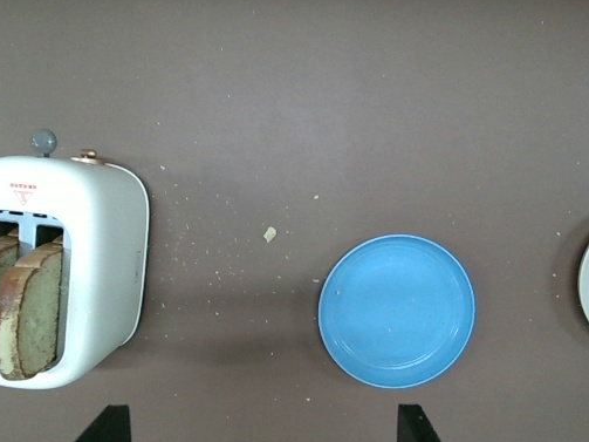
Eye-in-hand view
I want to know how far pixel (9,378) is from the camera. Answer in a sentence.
In this image, the depth of pixel (9,378) is roughly 363 mm.

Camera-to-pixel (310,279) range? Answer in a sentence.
From the viewpoint of this photo, pixel (310,279) is 584 mm away.

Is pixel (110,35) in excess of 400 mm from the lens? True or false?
True.

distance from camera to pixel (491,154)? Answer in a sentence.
The camera depth at pixel (491,154) is 579 mm.

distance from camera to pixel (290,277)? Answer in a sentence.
Pixel (290,277) appears at a camera distance of 583 mm.

